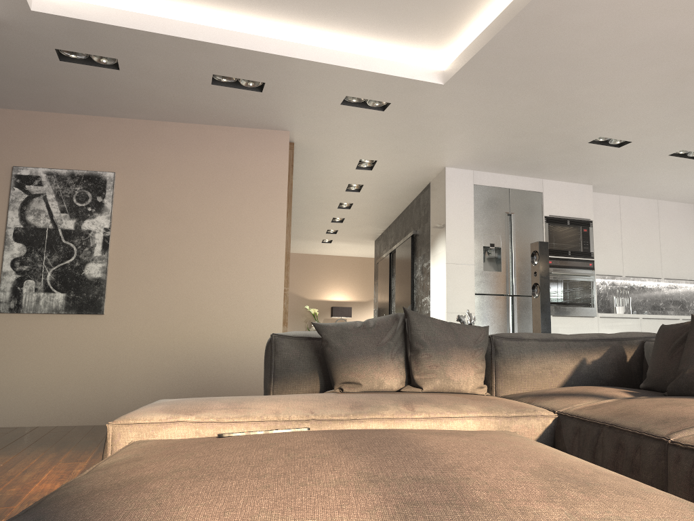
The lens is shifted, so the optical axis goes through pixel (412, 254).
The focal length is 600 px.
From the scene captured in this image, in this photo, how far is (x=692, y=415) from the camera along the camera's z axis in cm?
175

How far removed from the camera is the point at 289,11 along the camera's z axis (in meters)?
3.74

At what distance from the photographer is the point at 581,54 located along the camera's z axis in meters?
3.88

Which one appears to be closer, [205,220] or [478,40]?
[478,40]

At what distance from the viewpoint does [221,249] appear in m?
5.03

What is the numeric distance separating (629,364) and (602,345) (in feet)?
0.53

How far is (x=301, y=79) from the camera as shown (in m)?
4.26

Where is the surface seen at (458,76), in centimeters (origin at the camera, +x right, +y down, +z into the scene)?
(32, -125, 420)

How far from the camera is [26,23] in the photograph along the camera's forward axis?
3536 millimetres

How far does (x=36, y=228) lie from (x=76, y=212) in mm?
314

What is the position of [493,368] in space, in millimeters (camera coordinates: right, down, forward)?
(403, 568, 2968)

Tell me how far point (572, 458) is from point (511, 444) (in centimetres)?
13

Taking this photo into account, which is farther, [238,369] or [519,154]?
[519,154]

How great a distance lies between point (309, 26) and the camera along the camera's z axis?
3913mm

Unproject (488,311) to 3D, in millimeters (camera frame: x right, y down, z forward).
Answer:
(805, 602, 6287)

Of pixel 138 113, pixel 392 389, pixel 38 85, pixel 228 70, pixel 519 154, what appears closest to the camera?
pixel 392 389

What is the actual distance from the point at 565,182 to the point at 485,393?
15.2 feet

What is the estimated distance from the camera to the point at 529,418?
7.16ft

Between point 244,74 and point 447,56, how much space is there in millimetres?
1449

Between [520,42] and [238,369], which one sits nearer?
[520,42]

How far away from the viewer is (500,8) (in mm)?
3689

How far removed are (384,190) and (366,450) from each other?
636 centimetres

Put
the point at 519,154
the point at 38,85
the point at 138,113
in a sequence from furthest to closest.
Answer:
the point at 519,154
the point at 138,113
the point at 38,85
